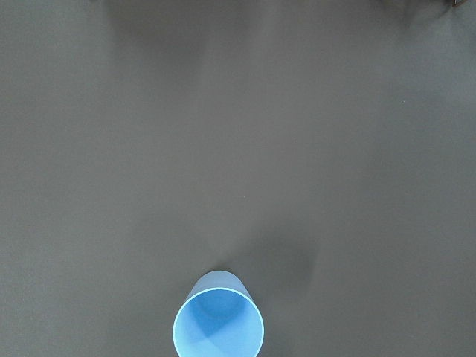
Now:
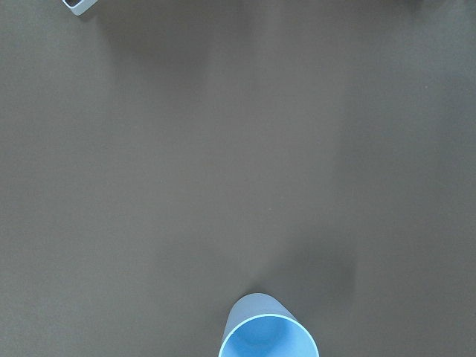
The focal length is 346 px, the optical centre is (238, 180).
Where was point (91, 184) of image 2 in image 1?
[82, 153]
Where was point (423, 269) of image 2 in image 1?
[377, 269]
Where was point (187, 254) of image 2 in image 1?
[163, 228]
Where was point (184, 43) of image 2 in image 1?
[182, 32]
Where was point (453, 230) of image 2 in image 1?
[410, 236]
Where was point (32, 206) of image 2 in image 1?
[26, 166]
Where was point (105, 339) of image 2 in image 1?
[79, 295]
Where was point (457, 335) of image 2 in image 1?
[399, 332]
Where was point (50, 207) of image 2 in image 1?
[42, 169]
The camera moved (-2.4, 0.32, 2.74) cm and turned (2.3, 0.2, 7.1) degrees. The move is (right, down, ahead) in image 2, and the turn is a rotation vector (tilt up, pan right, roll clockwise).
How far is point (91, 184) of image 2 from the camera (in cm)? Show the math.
Same point in image 1: (82, 153)
Lens distortion: small
With the camera's turn undone = (82, 153) rotated by (-2.3, -0.2, -7.1) degrees = (79, 186)
Disparity in x = 79 - 91 = -12 px
Pixels from centre = 79 - 238 = -159 px
Depth = (focal length * move right - pixels from centre * move ahead) / disparity = (346 * (-2.4) - (-159) * 2.74) / (-12) = (-830.4 - (-435.66)) / (-12) = -394.74 / (-12) = 32.9 cm
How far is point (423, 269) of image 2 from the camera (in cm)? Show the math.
Same point in image 1: (377, 269)
Lens distortion: small
With the camera's turn undone = (377, 269) rotated by (-2.3, -0.2, -7.1) degrees = (388, 266)
Disparity in x = 388 - 423 = -35 px
Pixels from centre = 388 - 238 = 150 px
Depth = (focal length * move right - pixels from centre * move ahead) / disparity = (346 * (-2.4) - 150 * 2.74) / (-35) = (-830.4 - 411) / (-35) = -1241.4 / (-35) = 35.5 cm
